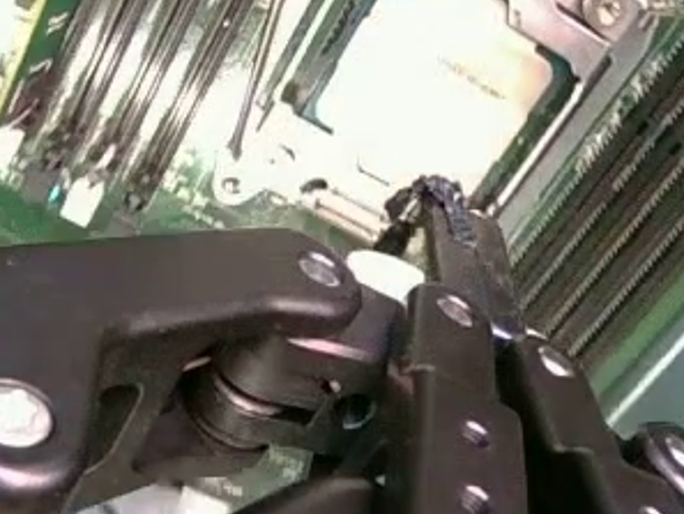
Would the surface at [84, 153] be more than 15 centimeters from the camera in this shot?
Yes
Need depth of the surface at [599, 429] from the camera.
11.4 centimeters
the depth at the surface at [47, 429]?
7.3 centimeters
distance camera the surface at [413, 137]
21.4 centimeters
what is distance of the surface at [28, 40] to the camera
18.2 centimeters
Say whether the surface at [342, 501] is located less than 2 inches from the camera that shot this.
No
